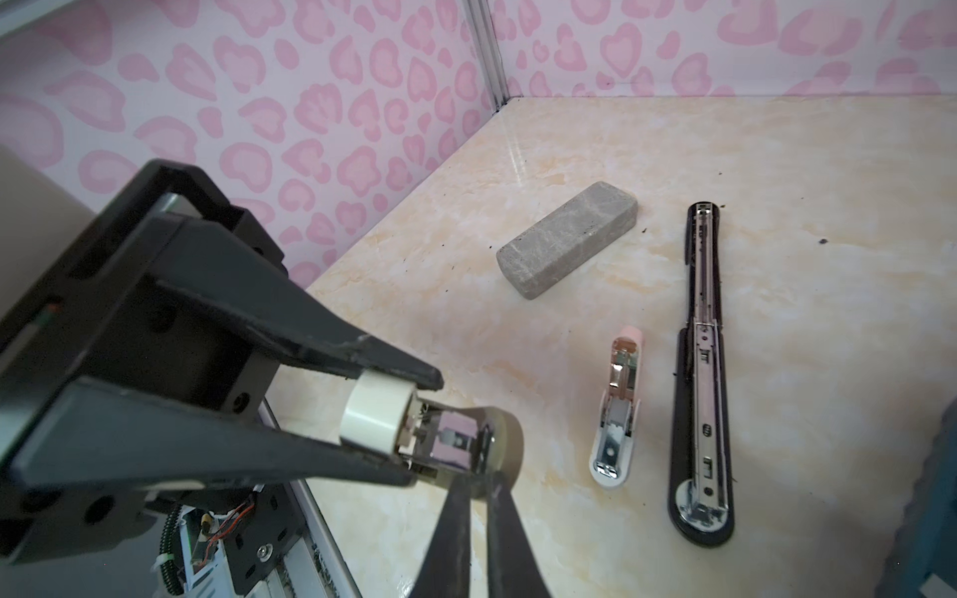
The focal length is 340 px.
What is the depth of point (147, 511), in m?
0.107
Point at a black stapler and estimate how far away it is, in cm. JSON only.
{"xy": [701, 372], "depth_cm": 25.1}
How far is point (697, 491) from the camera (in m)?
0.208
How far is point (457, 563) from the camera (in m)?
0.063
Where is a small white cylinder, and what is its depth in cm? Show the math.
Pixel: (372, 414)
Edge pixels: (347, 401), (402, 421)
Apparent span = sqrt((402 - 347)**2 + (421 - 401)**2) = 59 px
True span ~ 1.6 cm
Distance = focal length * true span / apparent span = 340 * 1.6 / 59 = 9.2 cm
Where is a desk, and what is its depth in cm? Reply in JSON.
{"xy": [776, 180], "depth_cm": 36.4}
